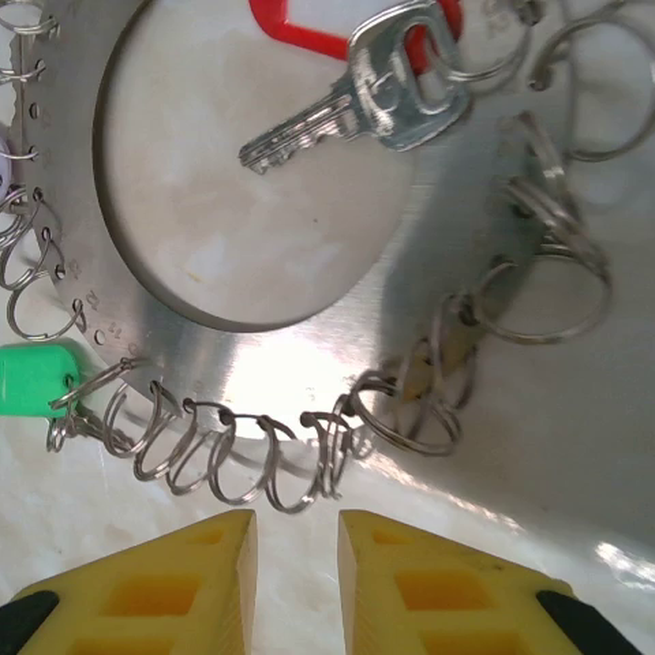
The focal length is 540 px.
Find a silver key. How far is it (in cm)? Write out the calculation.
Location: (378, 101)
Opposite edges: (240, 158), (456, 50)
Apparent span = √((456 - 240)² + (158 - 50)²) = 241 px
Actual span ≈ 5.2 cm
Distance from the camera = focal length · actual span / apparent span = 540 · 5.2 / 241 = 11.7 cm
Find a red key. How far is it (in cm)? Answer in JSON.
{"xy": [319, 44], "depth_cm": 11.5}
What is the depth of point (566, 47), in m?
0.096
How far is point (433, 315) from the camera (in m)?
0.113
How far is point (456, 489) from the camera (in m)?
0.116
